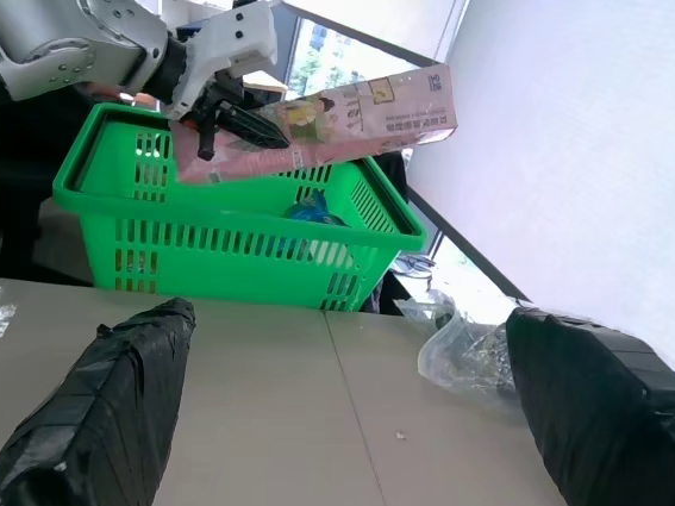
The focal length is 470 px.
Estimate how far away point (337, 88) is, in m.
0.421
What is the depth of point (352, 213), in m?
0.746
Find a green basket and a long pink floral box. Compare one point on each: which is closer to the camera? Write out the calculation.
Green basket: at (230, 256), depth ≈ 53.5 cm
Long pink floral box: at (318, 125), depth ≈ 41.9 cm
Comparison: 41.9 < 53.5
Closer to the camera: long pink floral box
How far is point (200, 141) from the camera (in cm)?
39.4
